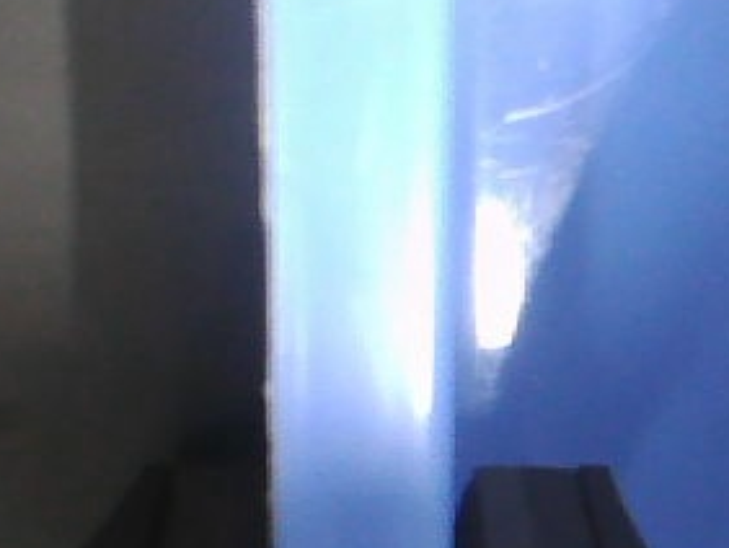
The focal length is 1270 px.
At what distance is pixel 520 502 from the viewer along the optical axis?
102 mm

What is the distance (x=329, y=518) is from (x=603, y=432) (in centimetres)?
4.2

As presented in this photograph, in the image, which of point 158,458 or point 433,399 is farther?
point 158,458

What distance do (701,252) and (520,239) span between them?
0.020 metres

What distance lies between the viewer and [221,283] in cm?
13.9

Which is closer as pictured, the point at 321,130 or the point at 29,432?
the point at 321,130

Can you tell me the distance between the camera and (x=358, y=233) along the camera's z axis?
0.094 metres

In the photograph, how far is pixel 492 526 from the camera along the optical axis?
3.89 inches

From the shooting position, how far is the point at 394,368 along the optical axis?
0.096 meters

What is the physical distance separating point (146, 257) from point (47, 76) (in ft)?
0.071

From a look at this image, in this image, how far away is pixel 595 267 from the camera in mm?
128

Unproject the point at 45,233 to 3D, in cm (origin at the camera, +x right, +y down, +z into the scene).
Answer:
(-3.4, -0.4, 13.6)

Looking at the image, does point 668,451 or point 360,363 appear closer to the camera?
point 360,363

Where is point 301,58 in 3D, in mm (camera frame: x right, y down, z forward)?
(-5, -16, 93)

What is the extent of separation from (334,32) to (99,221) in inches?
2.09

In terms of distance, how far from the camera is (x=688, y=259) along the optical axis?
0.426 feet

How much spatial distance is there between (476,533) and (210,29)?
0.062 metres

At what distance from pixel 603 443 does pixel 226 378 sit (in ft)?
0.135

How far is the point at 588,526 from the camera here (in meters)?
0.100

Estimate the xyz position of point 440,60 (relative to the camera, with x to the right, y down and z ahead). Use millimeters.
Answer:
(6, -16, 93)

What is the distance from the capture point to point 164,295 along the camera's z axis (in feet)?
0.457
